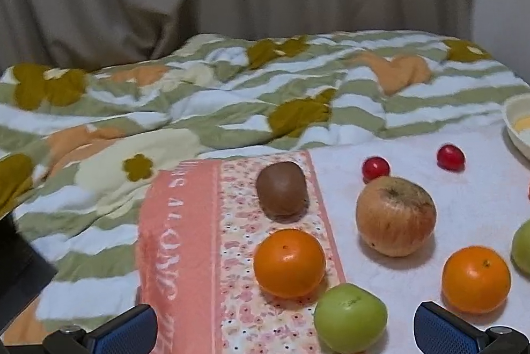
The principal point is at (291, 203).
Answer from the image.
Prompt: What is the position of the green apple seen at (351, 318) in mm, measured from the camera along the axes x right, y down, z forward?
Response: (44, 70, 268)

Prompt: How is the brown kiwi positioned relative to the camera? Give its x, y, z in mm, where the axes are x right, y down, z forward.
Response: (-4, -29, 397)

